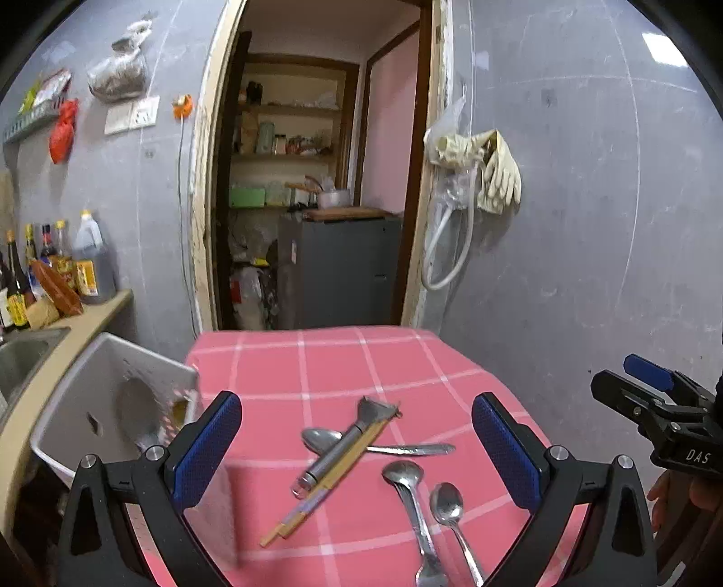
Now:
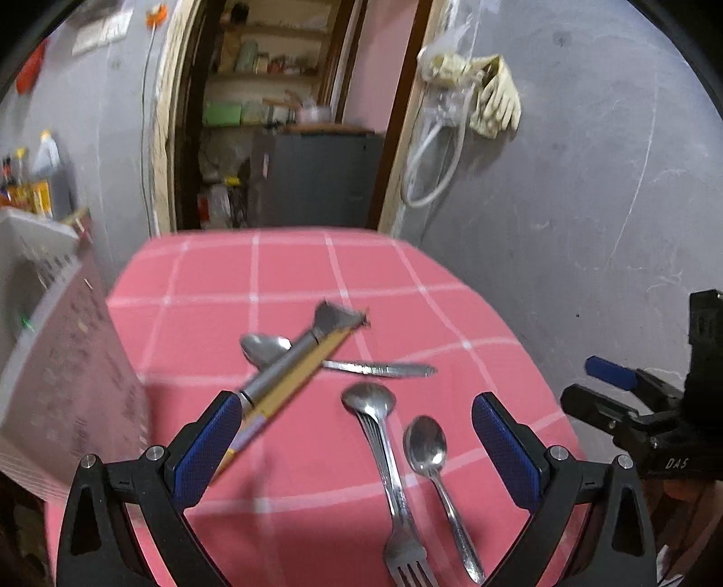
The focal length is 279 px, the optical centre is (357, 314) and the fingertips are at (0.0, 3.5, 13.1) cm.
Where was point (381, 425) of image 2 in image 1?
[412, 491]
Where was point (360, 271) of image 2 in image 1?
[391, 367]
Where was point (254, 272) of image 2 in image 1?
[303, 373]
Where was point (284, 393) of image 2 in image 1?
[339, 472]
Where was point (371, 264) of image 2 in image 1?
[400, 360]
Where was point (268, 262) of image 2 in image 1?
[314, 363]
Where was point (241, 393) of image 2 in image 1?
[307, 472]
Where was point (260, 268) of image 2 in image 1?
[307, 369]
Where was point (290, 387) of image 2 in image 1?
[344, 467]
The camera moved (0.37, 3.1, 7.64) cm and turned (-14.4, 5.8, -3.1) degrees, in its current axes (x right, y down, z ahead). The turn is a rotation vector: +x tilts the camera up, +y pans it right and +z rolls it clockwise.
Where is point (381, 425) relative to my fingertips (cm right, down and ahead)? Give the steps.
In image 1: (412, 491)
Lens distortion: too large to triangulate
Estimated depth ≈ 19.3 cm
Right of the camera ≈ 1.8 cm
Down from the camera ≈ 8.1 cm
From the fingertips = (right, down, depth) − fingertips = (1.8, 8.1, 19.3) − (0.0, 3.5, 13.1) = (1.8, 4.6, 6.2) cm
Would the fingertips close on that exact spot? no
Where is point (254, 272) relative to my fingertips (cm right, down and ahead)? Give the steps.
In image 1: (303, 373)
Lens distortion: too large to triangulate
Estimated depth ≈ 31.8 cm
Right of the camera ≈ -12.4 cm
Down from the camera ≈ -5.1 cm
From the fingertips = (right, down, depth) − fingertips = (-12.4, -5.1, 31.8) − (0.0, 3.5, 13.1) = (-12.4, -8.6, 18.7) cm
Would the fingertips close on that exact spot? no
